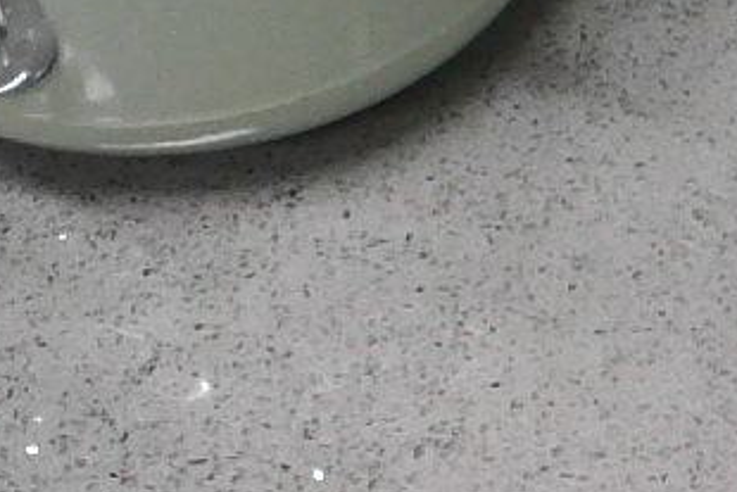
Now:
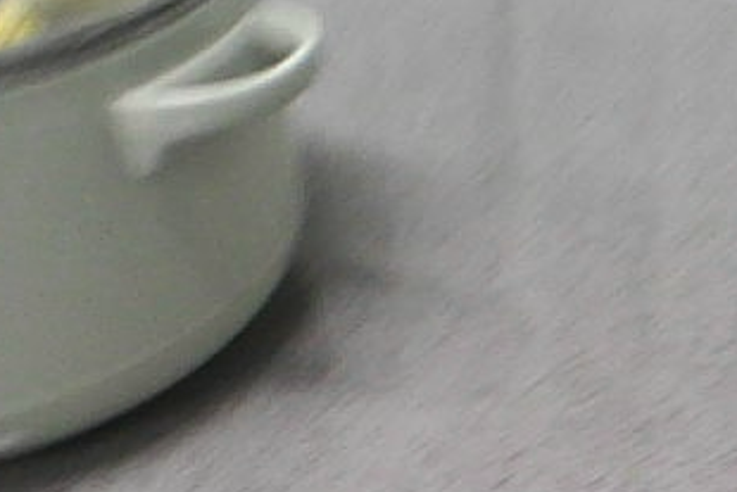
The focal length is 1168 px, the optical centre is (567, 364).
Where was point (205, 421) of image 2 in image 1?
[454, 119]
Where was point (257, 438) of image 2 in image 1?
[513, 152]
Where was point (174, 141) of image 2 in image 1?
out of view
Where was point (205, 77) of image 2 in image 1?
out of view
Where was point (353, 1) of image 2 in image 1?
out of view
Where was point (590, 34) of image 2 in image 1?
out of view
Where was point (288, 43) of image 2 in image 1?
out of view
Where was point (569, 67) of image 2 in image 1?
out of view
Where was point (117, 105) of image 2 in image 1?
out of view
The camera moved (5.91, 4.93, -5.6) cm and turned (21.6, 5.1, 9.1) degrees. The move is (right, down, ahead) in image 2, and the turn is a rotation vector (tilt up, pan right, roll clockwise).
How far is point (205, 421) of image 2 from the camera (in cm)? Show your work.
Same point in image 1: (454, 119)
Lens distortion: small
With the camera's turn undone = (454, 119) rotated by (-21.6, -5.1, -9.1) degrees = (345, 593)
Parallax in y = 593 - 421 = 172 px
Pixels from centre = 593 - 364 = 229 px
Depth = (focal length · move down - pixels from centre · move ahead) / parallax = (1168 · 4.93 - 229 · (-5.6)) / 172 = (5758.24 - (-1282.4)) / 172 = 7040.64 / 172 = 40.9 cm
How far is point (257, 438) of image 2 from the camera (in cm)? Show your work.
Same point in image 1: (513, 152)
Lens distortion: small
With the camera's turn undone = (513, 152) rotated by (-21.6, -5.1, -9.1) degrees = (409, 616)
Parallax in y = 616 - 438 = 178 px
Pixels from centre = 616 - 364 = 252 px
Depth = (focal length · move down - pixels from centre · move ahead) / parallax = (1168 · 4.93 - 252 · (-5.6)) / 178 = (5758.24 - (-1411.2)) / 178 = 7169.44 / 178 = 40.3 cm
